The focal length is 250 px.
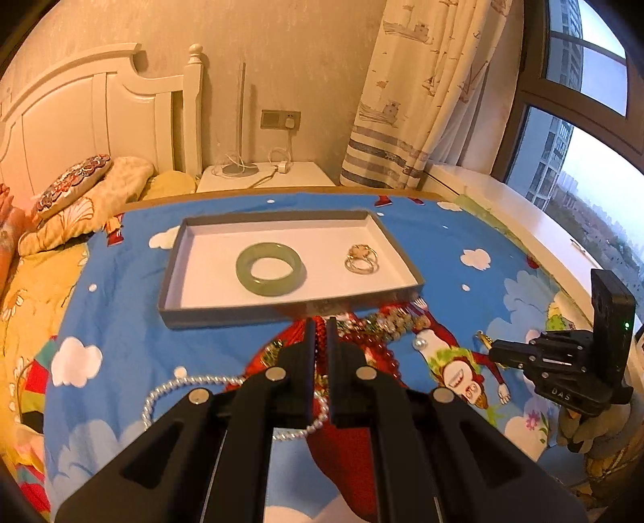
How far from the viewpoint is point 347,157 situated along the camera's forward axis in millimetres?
893

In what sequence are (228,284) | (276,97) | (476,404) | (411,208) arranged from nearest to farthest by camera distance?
(476,404)
(228,284)
(411,208)
(276,97)

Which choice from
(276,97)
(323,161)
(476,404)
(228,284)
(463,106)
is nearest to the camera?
(476,404)

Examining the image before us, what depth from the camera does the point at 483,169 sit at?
2.612 ft

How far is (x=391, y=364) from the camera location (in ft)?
0.71

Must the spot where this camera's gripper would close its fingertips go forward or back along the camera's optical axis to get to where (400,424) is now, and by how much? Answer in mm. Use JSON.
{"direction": "back", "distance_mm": 75}

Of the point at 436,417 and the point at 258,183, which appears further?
the point at 258,183

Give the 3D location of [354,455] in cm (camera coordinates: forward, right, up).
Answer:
(15.3, 2.6, -15.0)

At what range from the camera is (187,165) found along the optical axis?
89.8 centimetres

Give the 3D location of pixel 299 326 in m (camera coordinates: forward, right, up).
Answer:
(0.245, -0.022, -0.061)

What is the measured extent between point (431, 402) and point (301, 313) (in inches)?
7.41

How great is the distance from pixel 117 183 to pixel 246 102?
24.15 inches

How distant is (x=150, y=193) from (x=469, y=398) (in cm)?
103.8

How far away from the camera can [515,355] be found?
0.17 meters

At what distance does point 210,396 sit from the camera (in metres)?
0.07

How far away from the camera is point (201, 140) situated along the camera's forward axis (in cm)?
88.8

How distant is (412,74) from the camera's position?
2.104 feet

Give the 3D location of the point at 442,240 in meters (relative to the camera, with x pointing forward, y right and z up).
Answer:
(0.423, 0.226, 0.045)

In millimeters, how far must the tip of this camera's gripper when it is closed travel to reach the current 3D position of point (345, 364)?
47

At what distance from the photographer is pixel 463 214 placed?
539 mm

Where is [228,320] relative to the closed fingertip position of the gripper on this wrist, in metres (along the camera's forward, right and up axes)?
(0.093, -0.089, -0.019)

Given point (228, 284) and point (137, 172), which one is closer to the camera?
point (228, 284)

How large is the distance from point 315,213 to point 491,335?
30.7 centimetres

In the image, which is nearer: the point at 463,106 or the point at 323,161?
the point at 463,106

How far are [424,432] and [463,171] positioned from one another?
0.85 m

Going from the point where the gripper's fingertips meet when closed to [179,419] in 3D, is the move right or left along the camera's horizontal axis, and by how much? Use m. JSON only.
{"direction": "left", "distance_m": 0.042}

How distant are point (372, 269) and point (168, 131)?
100.1 centimetres
